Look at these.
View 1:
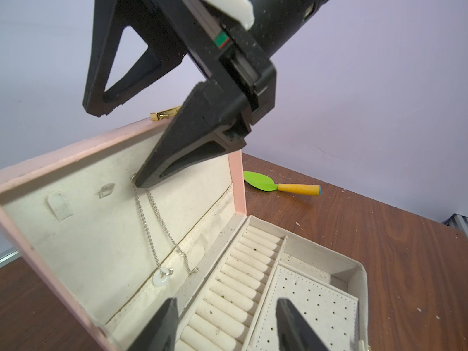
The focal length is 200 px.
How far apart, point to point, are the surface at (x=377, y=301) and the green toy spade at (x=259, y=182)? 321 mm
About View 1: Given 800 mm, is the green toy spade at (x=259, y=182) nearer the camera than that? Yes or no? yes
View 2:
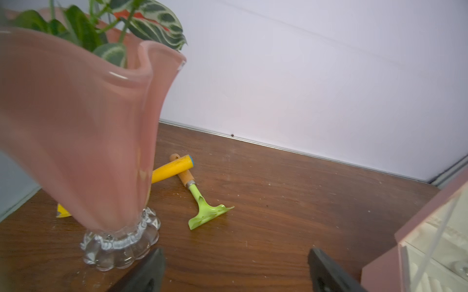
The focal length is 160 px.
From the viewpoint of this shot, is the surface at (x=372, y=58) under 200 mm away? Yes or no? no
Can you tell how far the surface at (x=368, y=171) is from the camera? 539 mm
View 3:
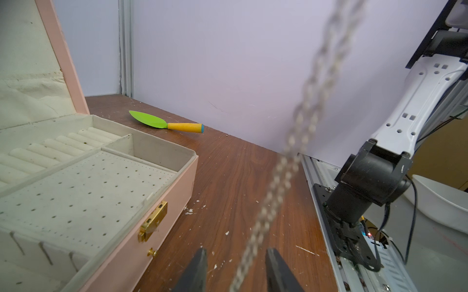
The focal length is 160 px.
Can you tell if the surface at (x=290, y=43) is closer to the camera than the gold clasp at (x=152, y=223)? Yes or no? no
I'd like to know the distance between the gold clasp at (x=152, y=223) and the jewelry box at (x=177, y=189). 52 mm
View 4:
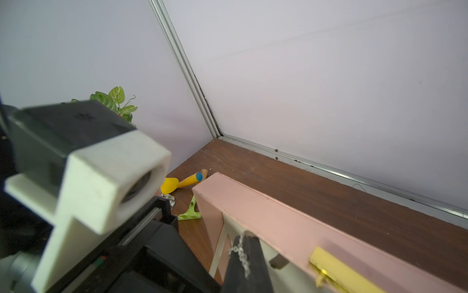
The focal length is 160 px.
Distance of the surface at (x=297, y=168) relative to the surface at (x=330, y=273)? 403 mm
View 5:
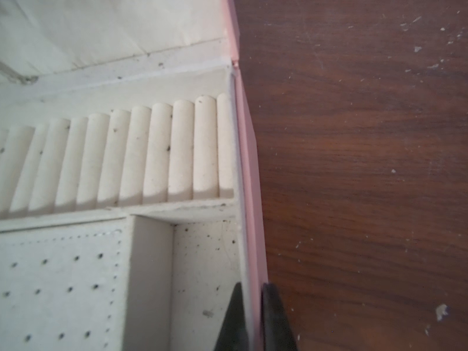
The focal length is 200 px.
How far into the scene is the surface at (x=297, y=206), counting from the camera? 161 mm
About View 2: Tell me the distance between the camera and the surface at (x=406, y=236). 253 mm
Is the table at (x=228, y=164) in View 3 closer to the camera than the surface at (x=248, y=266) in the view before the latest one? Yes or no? no
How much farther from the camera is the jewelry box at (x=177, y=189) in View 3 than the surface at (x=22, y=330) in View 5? 105 mm
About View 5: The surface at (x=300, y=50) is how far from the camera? 206 mm
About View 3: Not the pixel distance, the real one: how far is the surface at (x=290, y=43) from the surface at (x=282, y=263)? 570 mm
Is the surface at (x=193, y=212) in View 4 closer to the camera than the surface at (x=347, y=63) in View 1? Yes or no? yes
